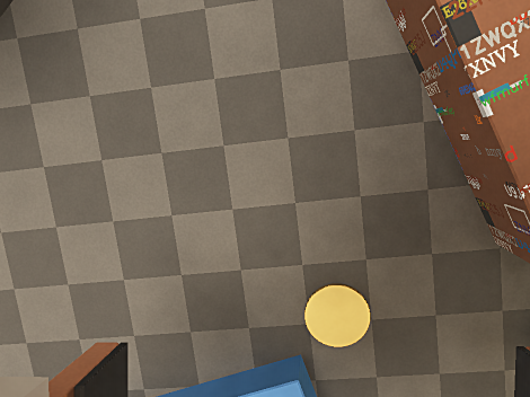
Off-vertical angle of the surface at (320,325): 90 degrees
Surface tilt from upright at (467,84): 1 degree
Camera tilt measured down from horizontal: 78 degrees
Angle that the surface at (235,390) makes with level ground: 90 degrees
